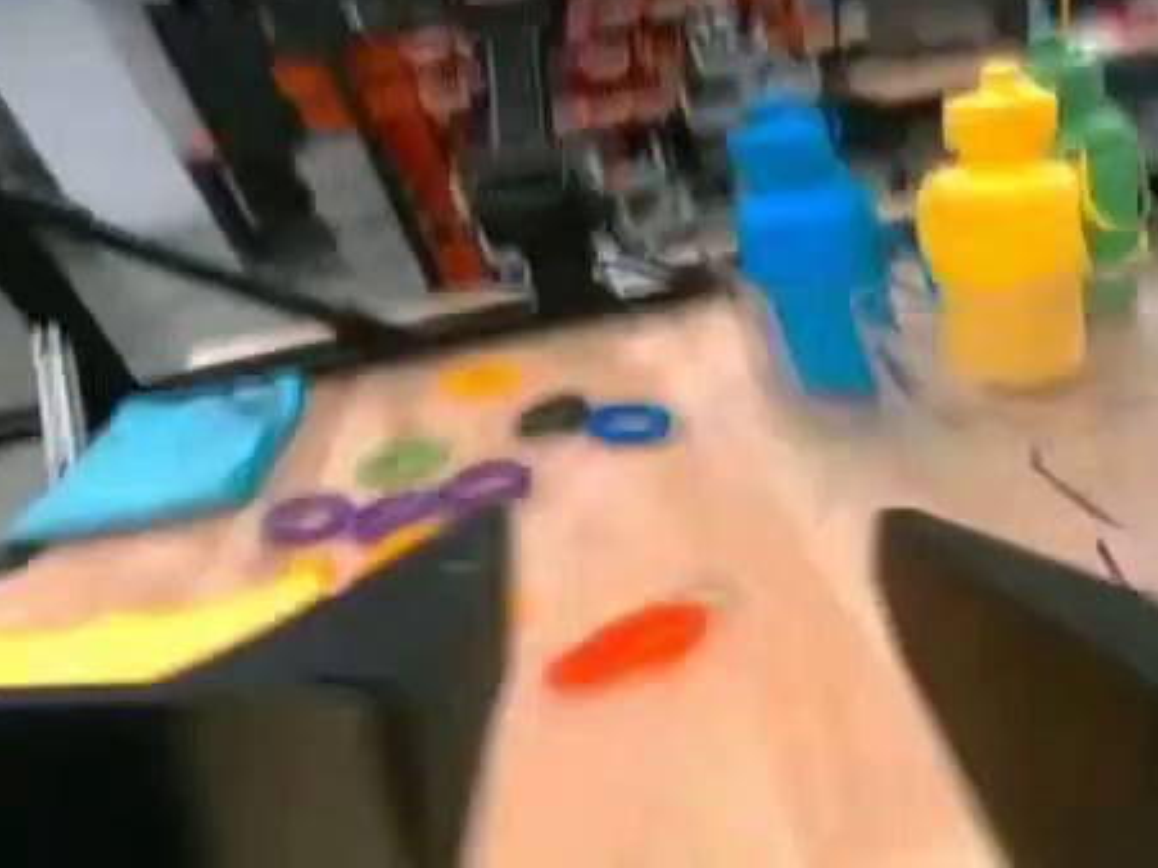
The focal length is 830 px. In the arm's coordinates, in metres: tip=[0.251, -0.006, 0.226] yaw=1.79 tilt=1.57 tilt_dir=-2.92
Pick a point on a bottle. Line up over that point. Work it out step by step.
Bottle: at (817, 240)
Spot straight below the gripper: below the image
Error right in the image ≈ 0.101 m
Error up in the image ≈ 0.392 m
Image right, in the arm's axes = (cos(yaw), sin(yaw)) = (cos(1.79), sin(1.79)) = (-0.217, 0.976)
Image up, in the arm's axes = (-sin(yaw), cos(yaw)) = (-0.976, -0.217)
Move = error right × image right + error up × image up = 0.101 × (-0.217, 0.976) + 0.392 × (-0.976, -0.217) = (-0.405, 0.014) m
New position = tip + move = (0.251, -0.006) + (-0.405, 0.014) = (-0.154, 0.008) m
Length of the move = √((-0.405)² + 0.014²) = 0.405 m
Lined up already (within 0.02 m)? 0.405 ≥ 0.02, so no
